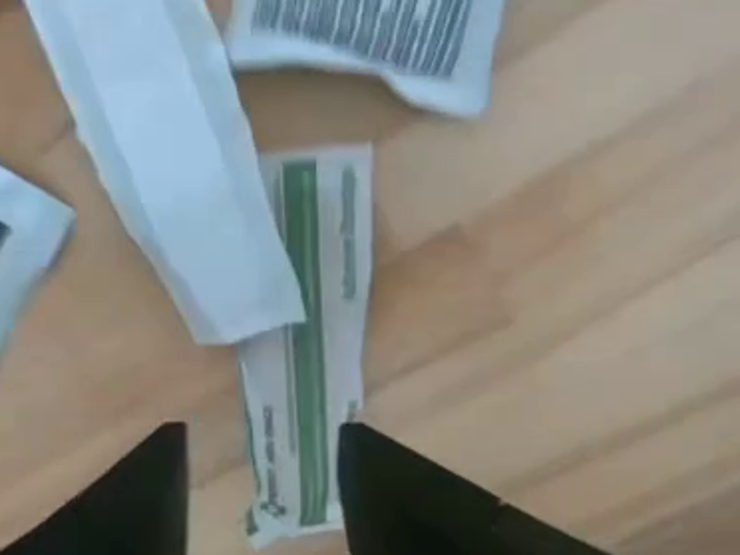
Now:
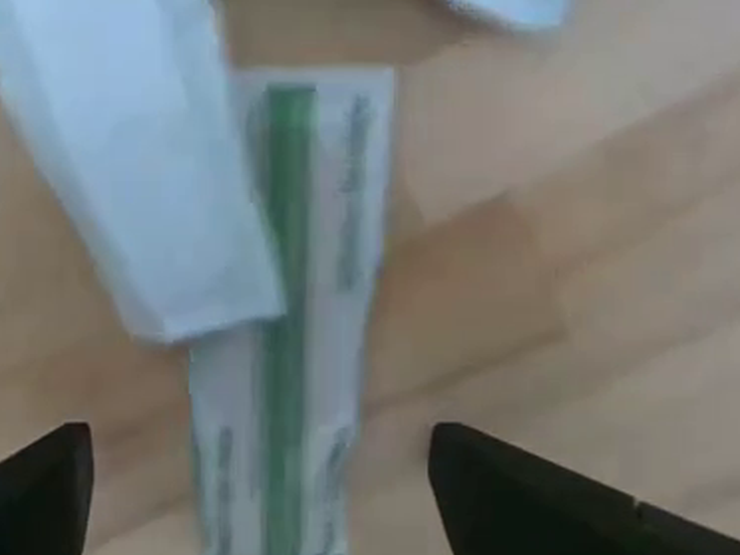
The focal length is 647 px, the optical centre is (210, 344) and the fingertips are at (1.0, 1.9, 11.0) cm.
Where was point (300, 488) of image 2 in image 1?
[326, 446]
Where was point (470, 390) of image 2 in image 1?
[443, 366]
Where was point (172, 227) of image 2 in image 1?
[224, 265]
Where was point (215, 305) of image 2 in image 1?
[255, 317]
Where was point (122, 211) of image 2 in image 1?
[189, 256]
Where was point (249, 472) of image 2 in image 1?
[288, 436]
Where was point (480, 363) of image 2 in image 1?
[449, 345]
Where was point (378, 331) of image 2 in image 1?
[374, 327]
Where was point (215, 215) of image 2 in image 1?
[253, 259]
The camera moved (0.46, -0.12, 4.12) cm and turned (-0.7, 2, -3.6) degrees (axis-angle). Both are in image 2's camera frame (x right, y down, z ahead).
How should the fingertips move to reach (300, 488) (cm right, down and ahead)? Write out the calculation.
Same point in image 1: (326, 446)
Lens distortion: small
Without the rotation = (326, 446) rotated by (0.7, -2, 3.6) degrees = (296, 444)
Parallax in y = 444 - 488 = -44 px
Pixels from centre = 444 - 344 = 100 px
Depth = (focal length · move down - pixels from centre · move ahead) / parallax = (647 · (-0.12) - 100 · 4.12) / (-44) = (-77.64 - 412) / (-44) = -489.64 / (-44) = 11.1 cm
Right of the camera = (x - centre x) · depth / focal length = (300 - 210) · 11.1 / 647 = 1.5 cm
Down from the camera = (y - centre y) · depth / focal length = (488 - 344) · 11.1 / 647 = 2.5 cm
From the fingertips = (right, down, depth) - fingertips = (1.5, 2.5, 11.1) - (1.0, 1.9, 11.0) = (0.5, 0.6, 0.1) cm
Between the fingers? yes
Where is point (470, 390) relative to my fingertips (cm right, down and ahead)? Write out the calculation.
Same point in image 1: (443, 366)
Lens distortion: small
Without the rotation = (443, 366) rotated by (0.7, -2, 3.6) degrees = (416, 372)
Parallax in x = 416 - 470 = -54 px
Pixels from centre = 416 - 210 = 206 px
Depth = (focal length · move right - pixels from centre · move ahead) / parallax = (647 · 0.46 - 206 · 4.12) / (-54) = (297.62 - 848.72) / (-54) = -551.1 / (-54) = 10.2 cm
Right of the camera = (x - centre x) · depth / focal length = (470 - 210) · 10.2 / 647 = 4.1 cm
Down from the camera = (y - centre y) · depth / focal length = (390 - 344) · 10.2 / 647 = 0.7 cm
From the fingertips = (right, down, depth) - fingertips = (4.1, 0.7, 10.2) - (1.0, 1.9, 11.0) = (3.1, -1.2, -0.8) cm
Between the fingers? maybe
